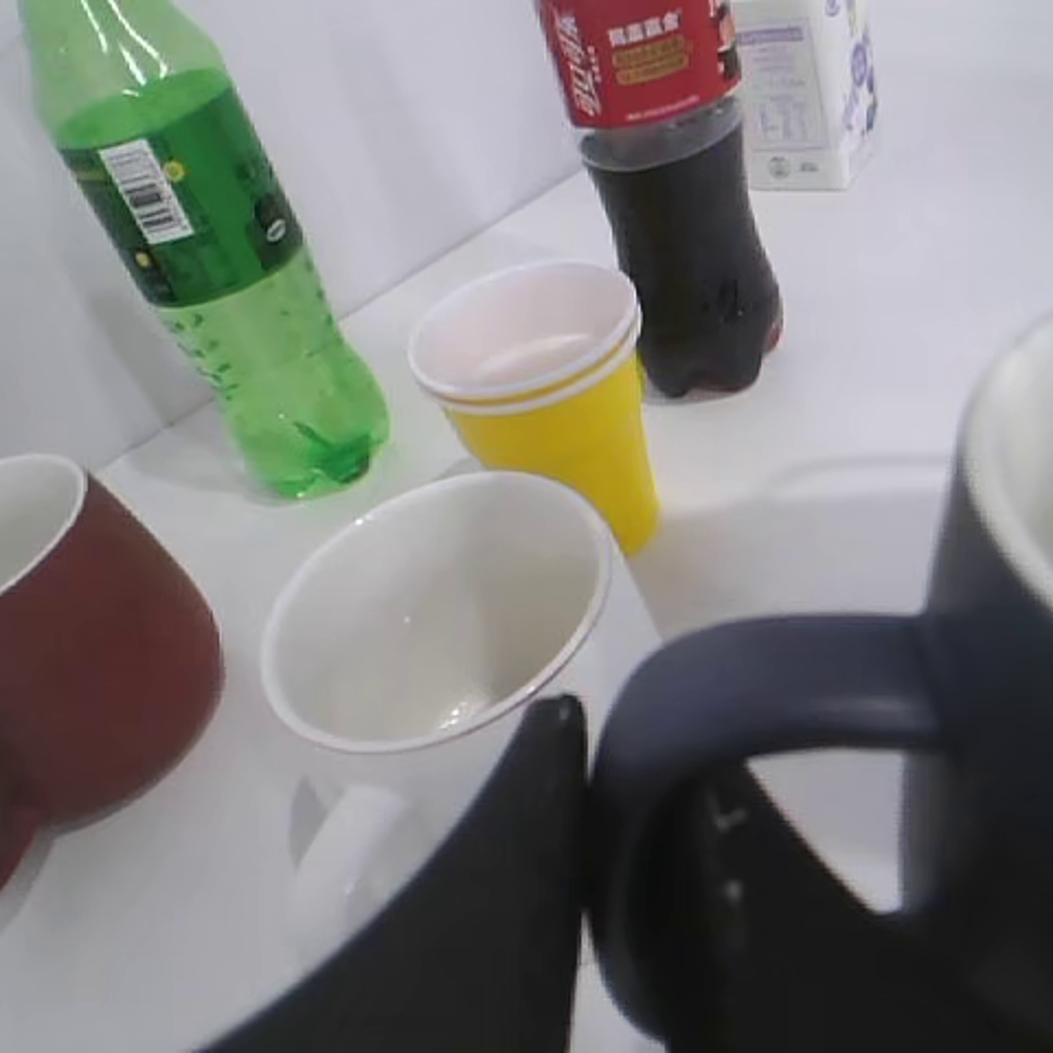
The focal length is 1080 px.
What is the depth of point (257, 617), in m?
0.38
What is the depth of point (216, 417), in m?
0.50
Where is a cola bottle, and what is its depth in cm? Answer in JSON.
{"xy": [674, 200], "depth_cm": 36.2}
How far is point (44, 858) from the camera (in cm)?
32.1
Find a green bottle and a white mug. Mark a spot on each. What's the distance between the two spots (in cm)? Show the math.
Green bottle: pixel (211, 244), depth: about 36.2 cm
White mug: pixel (431, 628), depth: about 28.0 cm
Difference across the image: about 14.6 cm
Depth difference = 36.2 - 28.0 = 8.2 cm
Straight-line distance = sqrt(difference across the image^2 + depth difference^2) = sqrt(14.6^2 + 8.2^2) = 16.7 cm
